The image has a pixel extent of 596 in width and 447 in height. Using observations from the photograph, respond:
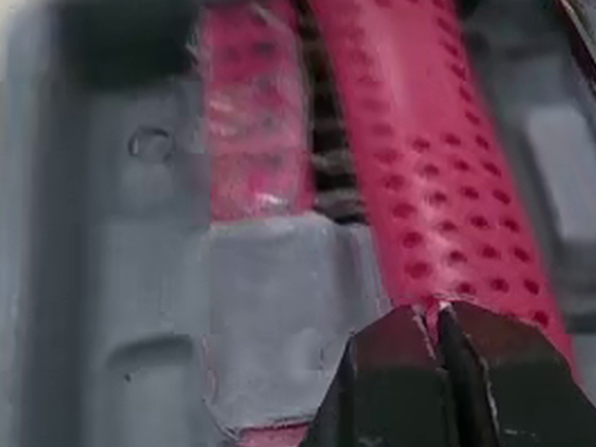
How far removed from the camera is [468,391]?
0.248ft

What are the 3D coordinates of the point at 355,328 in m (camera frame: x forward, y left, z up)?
(0.120, -0.008, -0.014)

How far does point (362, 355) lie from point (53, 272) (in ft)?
0.230

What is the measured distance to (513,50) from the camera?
14.9 cm

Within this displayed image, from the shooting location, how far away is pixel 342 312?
12.1cm

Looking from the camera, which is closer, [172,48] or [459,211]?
[459,211]

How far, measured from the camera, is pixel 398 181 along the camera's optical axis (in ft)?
0.406

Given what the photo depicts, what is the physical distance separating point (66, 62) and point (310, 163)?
0.169ft

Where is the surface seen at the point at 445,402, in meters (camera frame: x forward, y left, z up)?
(0.072, -0.012, -0.015)

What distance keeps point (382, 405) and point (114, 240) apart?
0.270 ft

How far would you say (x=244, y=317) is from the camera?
0.122m

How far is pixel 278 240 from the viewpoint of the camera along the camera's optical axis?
12.8 cm

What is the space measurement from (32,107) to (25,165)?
0.012m

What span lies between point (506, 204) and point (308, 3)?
0.056 metres

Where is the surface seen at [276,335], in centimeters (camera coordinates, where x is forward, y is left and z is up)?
(12.0, 0.3, -1.5)

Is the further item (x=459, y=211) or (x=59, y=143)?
(x=59, y=143)

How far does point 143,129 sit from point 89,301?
0.108 feet

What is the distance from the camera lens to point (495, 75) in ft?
0.485

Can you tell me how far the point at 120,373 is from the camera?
13.1 cm

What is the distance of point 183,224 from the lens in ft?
0.468
